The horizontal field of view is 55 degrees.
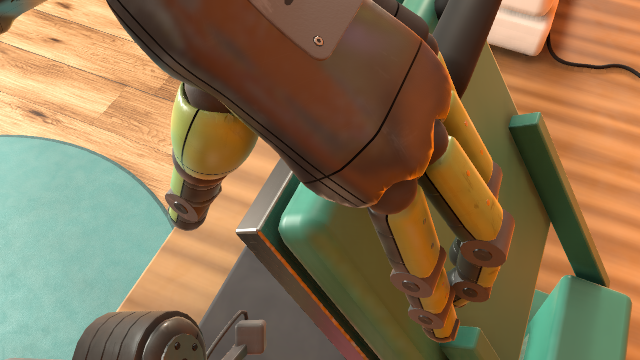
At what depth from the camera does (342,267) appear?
11.09 inches

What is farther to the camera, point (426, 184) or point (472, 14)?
point (472, 14)

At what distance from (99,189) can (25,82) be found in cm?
53.3

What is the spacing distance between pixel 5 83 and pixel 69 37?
0.896 ft

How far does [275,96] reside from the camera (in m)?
0.164

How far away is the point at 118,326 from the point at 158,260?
0.337 meters

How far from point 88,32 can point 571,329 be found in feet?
6.563

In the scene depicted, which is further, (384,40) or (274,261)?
(274,261)

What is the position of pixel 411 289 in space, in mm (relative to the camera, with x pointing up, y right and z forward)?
(-38, 32, 212)

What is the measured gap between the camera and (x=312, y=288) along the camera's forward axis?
0.302 metres

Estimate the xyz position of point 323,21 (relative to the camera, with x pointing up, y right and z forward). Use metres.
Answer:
(0.044, 0.001, 0.170)

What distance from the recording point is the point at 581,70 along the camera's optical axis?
935 millimetres

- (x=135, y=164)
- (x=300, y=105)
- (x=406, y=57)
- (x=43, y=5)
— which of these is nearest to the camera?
(x=300, y=105)

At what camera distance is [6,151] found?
1.761 meters

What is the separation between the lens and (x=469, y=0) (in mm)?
261

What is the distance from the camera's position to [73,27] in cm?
211.9

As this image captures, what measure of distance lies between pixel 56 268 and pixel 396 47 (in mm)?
1536

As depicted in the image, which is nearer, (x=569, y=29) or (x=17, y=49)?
(x=569, y=29)

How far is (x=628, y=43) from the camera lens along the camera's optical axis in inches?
38.57

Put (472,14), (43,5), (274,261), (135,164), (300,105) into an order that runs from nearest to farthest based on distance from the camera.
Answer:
(300,105), (472,14), (274,261), (135,164), (43,5)

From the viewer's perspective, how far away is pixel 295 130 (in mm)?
167

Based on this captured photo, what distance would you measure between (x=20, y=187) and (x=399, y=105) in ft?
5.675

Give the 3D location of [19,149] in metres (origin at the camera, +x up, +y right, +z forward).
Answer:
(0.088, -0.868, 1.767)
